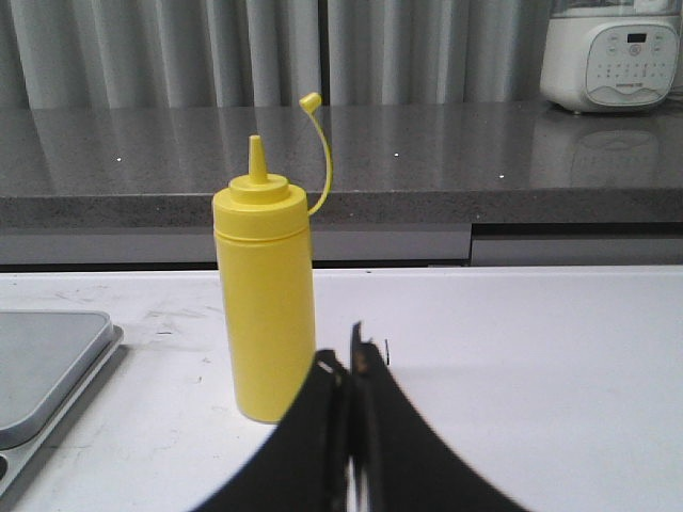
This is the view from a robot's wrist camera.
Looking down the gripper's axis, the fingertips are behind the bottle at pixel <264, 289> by 20.5 centimetres.
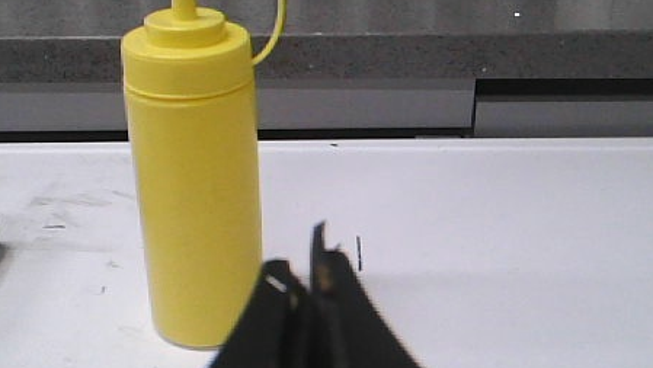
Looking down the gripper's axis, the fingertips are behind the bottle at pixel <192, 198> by 20.6 centimetres.
